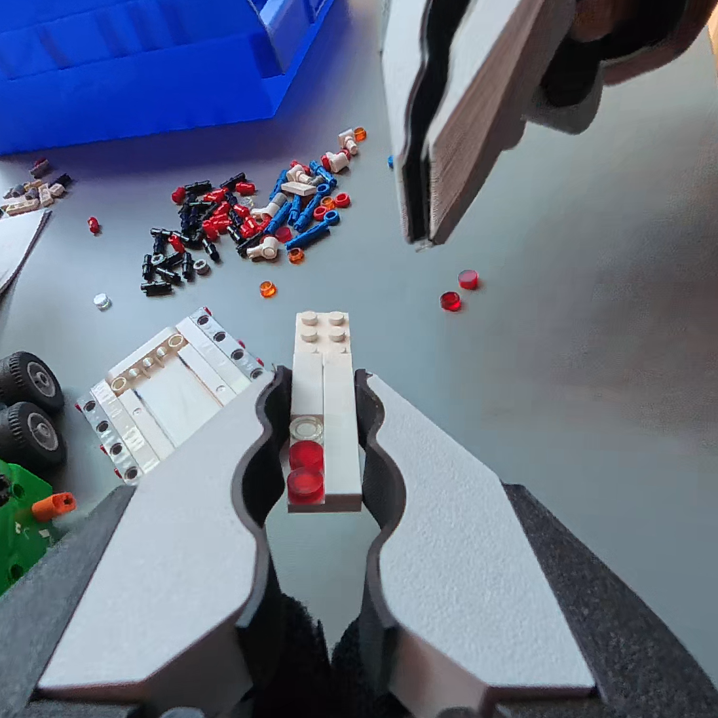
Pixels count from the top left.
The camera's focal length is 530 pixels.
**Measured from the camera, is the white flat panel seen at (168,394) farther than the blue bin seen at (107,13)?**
no

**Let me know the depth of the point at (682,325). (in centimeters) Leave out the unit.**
19.8

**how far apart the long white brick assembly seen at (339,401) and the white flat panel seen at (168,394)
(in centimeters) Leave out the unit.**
12.8

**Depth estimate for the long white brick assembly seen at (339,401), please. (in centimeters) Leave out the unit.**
13.0

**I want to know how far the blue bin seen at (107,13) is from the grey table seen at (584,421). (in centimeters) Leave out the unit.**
34.1

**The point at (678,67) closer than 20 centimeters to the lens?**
no

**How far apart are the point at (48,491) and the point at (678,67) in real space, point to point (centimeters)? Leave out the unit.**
34.9

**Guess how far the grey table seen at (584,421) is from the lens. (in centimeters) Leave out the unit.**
18.2

